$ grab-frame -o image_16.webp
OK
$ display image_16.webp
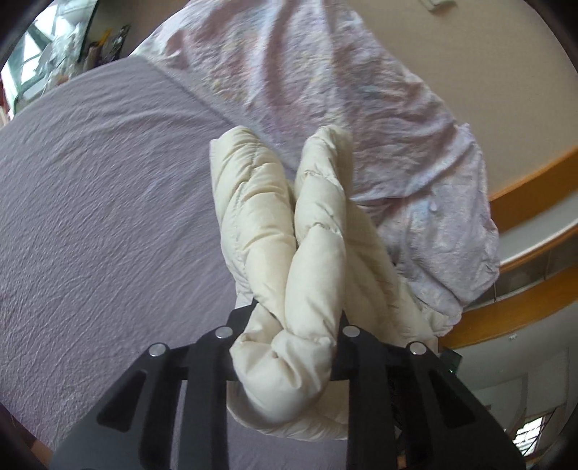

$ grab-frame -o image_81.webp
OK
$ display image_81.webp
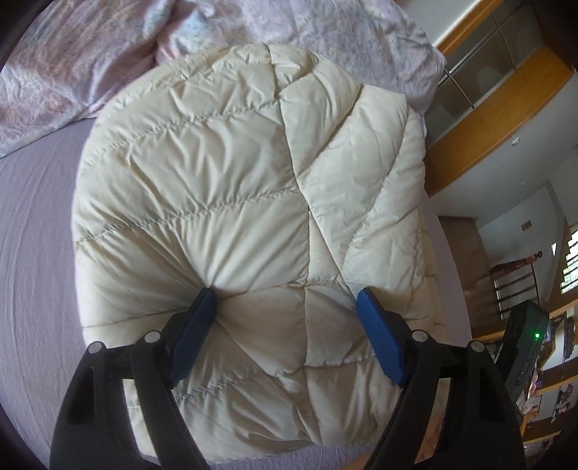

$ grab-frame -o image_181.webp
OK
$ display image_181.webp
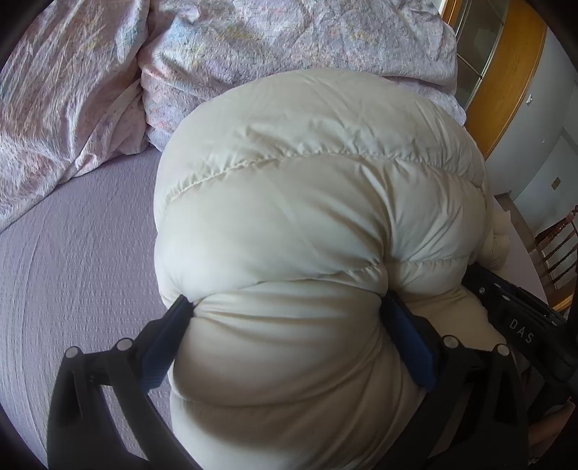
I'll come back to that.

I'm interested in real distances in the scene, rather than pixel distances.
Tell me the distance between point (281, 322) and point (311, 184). 4.8 centimeters
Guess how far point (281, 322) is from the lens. 7.2 centimeters
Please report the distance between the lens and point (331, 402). 6.5 centimeters
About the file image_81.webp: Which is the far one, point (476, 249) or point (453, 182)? point (476, 249)
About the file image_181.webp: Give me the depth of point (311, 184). 7.3 centimeters
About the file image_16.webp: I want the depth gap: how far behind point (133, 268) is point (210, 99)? 12.5 centimeters
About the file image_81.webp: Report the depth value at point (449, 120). 101.5 centimeters
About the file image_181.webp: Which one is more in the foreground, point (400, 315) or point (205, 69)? point (400, 315)
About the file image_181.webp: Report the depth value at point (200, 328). 8.0 centimeters
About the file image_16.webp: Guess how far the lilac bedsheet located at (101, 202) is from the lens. 15.0 centimeters
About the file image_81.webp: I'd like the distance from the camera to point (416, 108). 39.7 centimeters
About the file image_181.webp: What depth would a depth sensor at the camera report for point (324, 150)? 7.6 centimeters
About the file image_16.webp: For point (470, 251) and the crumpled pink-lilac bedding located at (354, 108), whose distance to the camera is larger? point (470, 251)
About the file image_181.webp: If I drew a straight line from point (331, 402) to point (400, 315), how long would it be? 4.8 centimeters
